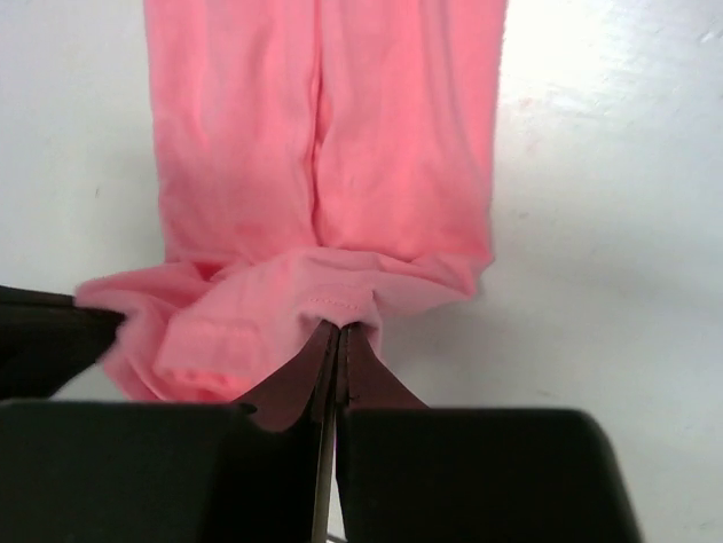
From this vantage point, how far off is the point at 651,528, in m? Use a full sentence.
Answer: The point at 651,528 has a depth from the camera of 0.240 m.
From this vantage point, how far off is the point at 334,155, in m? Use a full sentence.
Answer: The point at 334,155 has a depth from the camera of 0.224 m.
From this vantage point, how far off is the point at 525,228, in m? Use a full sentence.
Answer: The point at 525,228 has a depth from the camera of 0.220 m.
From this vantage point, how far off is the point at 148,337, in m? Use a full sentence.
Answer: The point at 148,337 has a depth from the camera of 0.172 m.
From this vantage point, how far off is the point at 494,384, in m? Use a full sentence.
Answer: The point at 494,384 has a depth from the camera of 0.245 m.
